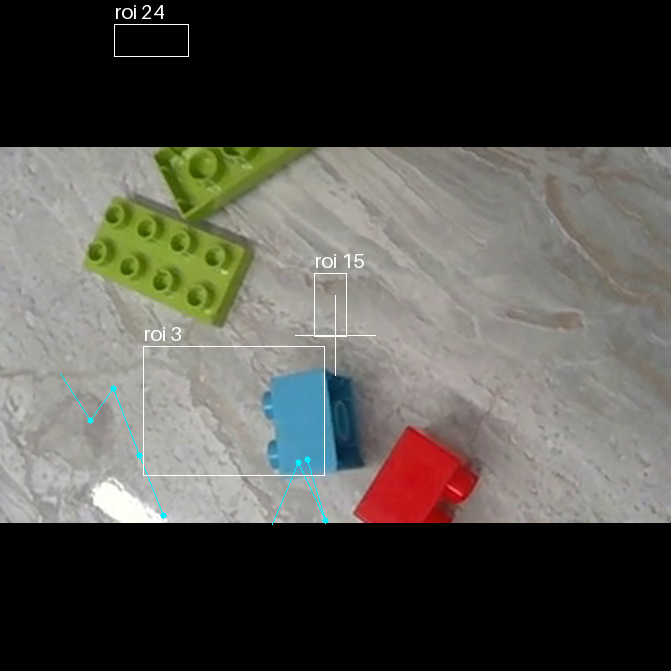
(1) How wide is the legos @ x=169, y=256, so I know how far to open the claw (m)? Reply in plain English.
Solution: Around 0.033 m, I'd say.
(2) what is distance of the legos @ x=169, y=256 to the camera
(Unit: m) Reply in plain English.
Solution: Maybe 0.290 m.
